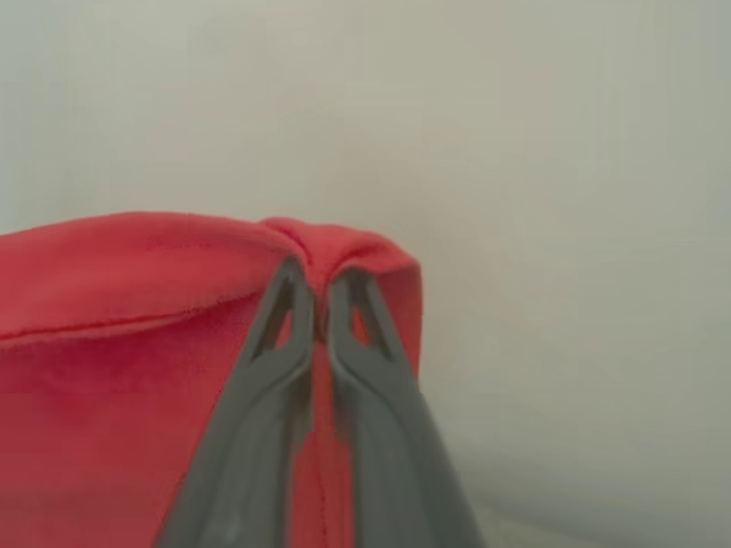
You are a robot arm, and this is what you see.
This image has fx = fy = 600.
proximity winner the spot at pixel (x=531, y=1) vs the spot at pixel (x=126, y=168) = spot at pixel (x=531, y=1)
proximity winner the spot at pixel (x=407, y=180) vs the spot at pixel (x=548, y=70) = spot at pixel (x=548, y=70)
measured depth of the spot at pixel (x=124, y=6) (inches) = 19
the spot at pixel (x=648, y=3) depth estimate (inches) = 14
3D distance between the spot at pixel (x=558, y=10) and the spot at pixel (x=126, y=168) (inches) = 16
